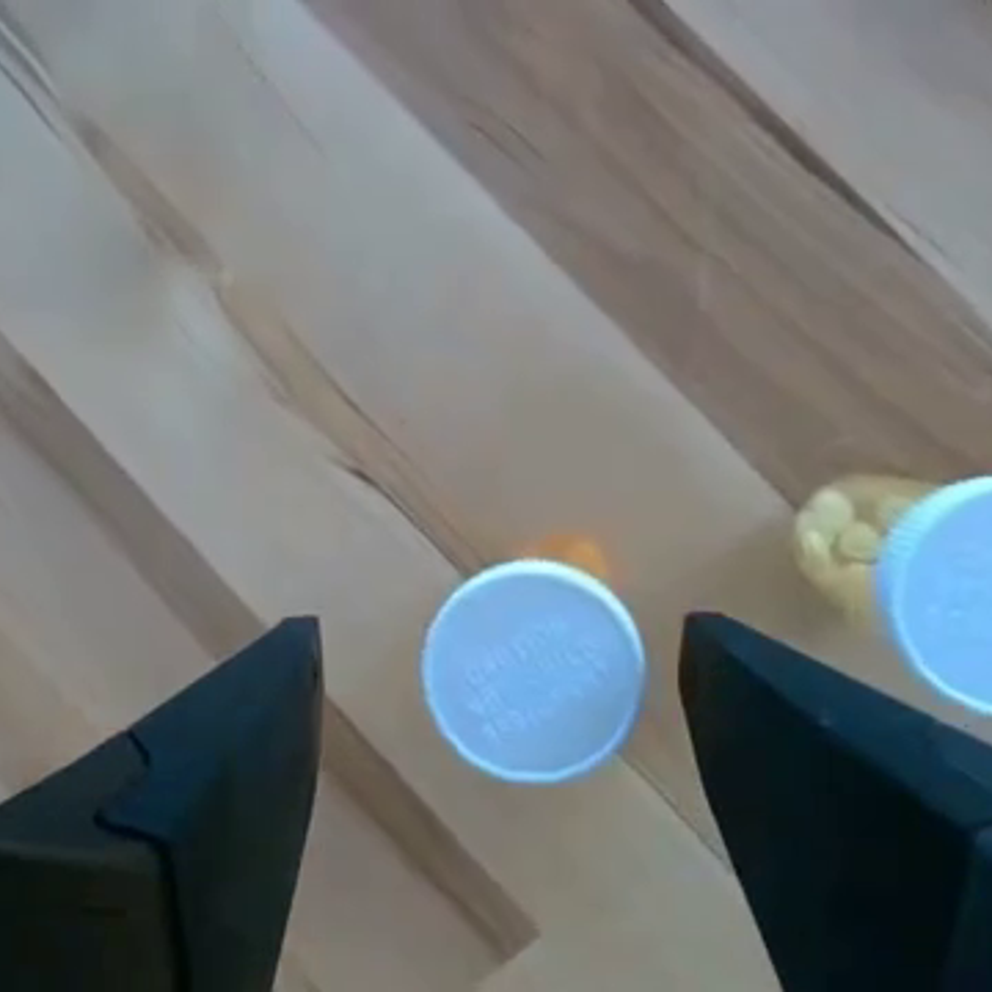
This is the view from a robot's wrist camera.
> narrower than 5 cm, the white cap at (533, 662)? (yes/no)
Yes.
> Could you work out the distance between the yellow bottle at (844, 522) and the white cap at (533, 662)? In centimeters, please.
About 7.8 cm.
> If I'm looking through this camera, how far away is the yellow bottle at (844, 522)? In centimeters, please.
About 15.4 cm.
